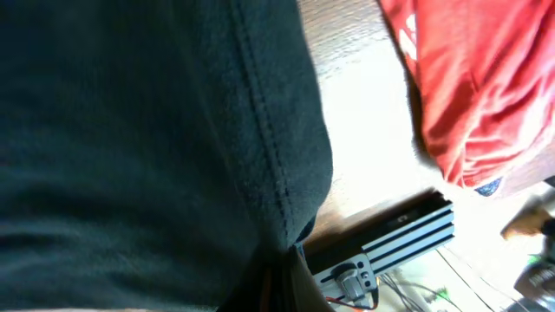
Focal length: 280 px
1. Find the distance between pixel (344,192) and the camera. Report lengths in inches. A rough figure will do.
Depth: 11 in.
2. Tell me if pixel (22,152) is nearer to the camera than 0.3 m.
yep
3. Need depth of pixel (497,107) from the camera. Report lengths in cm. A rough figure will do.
Depth: 23 cm.
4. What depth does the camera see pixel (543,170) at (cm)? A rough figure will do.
Roughly 31 cm from the viewpoint.
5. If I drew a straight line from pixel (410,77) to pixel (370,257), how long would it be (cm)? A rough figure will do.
It's about 19 cm.
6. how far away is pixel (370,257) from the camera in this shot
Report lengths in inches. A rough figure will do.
It's about 12 in away.
